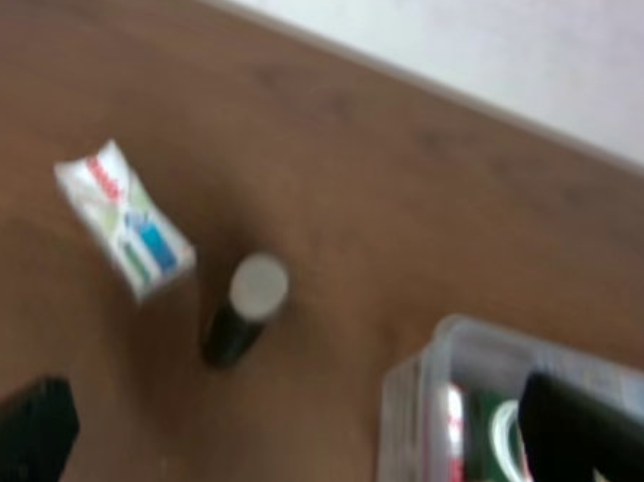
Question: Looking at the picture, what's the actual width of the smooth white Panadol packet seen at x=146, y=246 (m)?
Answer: Roughly 0.05 meters.

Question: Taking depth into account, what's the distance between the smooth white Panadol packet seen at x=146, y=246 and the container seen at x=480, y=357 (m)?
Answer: Roughly 0.25 meters.

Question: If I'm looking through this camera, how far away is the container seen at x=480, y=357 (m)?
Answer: Roughly 0.34 meters.

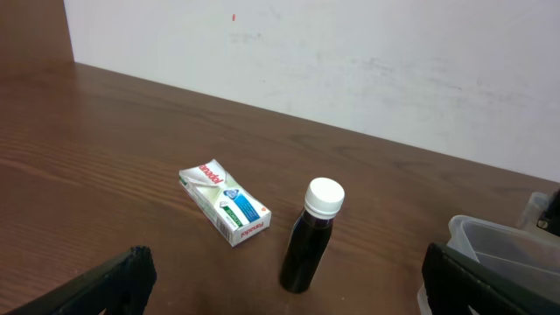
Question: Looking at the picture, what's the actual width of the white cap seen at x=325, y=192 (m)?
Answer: Roughly 0.03 meters.

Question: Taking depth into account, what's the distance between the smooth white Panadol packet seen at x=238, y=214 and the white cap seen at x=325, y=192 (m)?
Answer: Roughly 0.11 meters.

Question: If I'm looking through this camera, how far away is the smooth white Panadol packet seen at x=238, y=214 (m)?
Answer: Roughly 0.29 meters.

